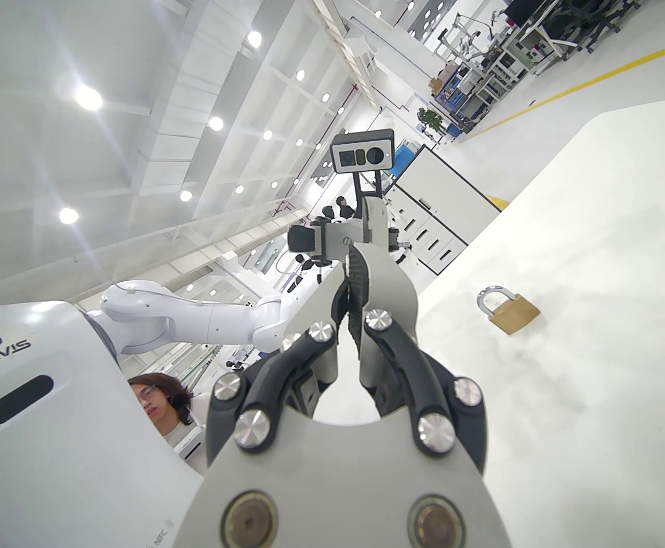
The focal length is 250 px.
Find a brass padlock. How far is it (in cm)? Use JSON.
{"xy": [516, 313], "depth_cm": 27.4}
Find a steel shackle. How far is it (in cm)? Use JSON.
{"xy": [486, 291], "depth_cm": 28.1}
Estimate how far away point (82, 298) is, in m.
3.501
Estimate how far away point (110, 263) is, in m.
3.680
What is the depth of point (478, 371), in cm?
28.9
